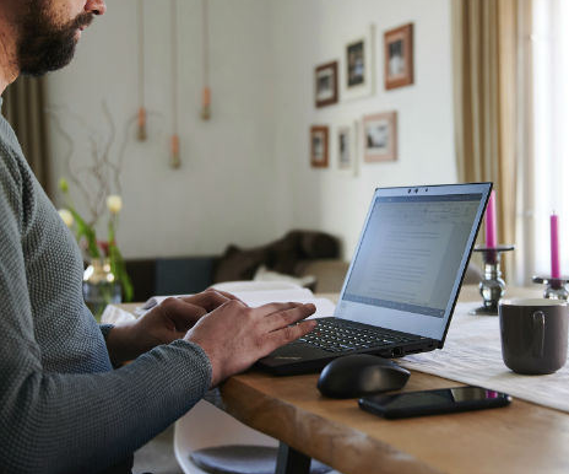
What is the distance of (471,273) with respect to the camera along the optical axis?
223cm

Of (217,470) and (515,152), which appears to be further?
(515,152)

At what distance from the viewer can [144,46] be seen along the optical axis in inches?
218

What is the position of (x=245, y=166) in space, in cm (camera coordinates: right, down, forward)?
(-29, -53, 587)

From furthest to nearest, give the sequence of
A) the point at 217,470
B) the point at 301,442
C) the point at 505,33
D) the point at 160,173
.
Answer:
the point at 160,173
the point at 505,33
the point at 217,470
the point at 301,442

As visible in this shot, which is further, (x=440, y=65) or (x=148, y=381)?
(x=440, y=65)

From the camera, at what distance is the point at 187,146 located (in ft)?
18.6

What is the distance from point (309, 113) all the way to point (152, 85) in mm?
1139

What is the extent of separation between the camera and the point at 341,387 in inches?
34.1

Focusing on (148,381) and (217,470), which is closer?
(148,381)

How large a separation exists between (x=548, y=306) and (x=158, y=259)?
4503mm

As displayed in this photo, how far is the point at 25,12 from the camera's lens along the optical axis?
101 cm

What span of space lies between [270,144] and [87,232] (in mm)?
2777

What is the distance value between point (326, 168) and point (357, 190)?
17.4 inches

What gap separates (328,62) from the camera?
5103 millimetres

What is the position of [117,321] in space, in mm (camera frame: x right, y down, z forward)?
(-363, 182, 1726)

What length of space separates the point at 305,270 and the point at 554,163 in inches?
68.5

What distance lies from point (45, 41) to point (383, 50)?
3598mm

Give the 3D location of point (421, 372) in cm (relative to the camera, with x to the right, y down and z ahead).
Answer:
(18, 17, 101)

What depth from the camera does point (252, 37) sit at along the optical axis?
586 centimetres

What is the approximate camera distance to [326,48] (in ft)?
16.8

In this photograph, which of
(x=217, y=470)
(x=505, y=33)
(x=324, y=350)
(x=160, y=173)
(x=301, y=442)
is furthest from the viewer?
(x=160, y=173)

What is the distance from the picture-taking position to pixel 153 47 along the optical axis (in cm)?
556
